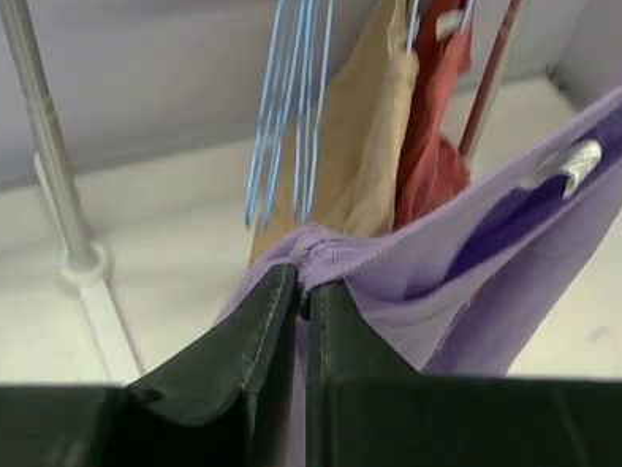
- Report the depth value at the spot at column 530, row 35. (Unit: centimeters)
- 99.0cm.
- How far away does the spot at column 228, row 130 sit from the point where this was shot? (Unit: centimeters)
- It's 89.1cm away.
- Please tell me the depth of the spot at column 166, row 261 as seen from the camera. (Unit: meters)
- It's about 0.758m away.
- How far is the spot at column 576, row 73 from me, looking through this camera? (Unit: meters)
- That's 1.041m.
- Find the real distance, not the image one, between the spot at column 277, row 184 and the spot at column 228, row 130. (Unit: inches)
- Looks like 5.0in.
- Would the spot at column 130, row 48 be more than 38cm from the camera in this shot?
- Yes
